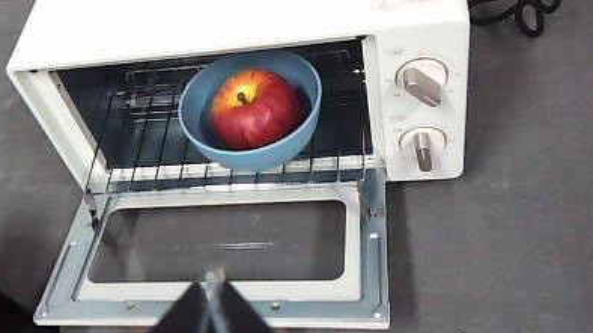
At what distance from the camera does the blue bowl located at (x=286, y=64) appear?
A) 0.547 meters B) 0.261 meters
A
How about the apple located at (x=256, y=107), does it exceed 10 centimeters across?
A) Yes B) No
B
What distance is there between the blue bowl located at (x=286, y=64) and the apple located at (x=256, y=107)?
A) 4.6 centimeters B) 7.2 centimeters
A
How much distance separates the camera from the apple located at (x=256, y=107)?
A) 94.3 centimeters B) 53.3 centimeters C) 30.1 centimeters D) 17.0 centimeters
B
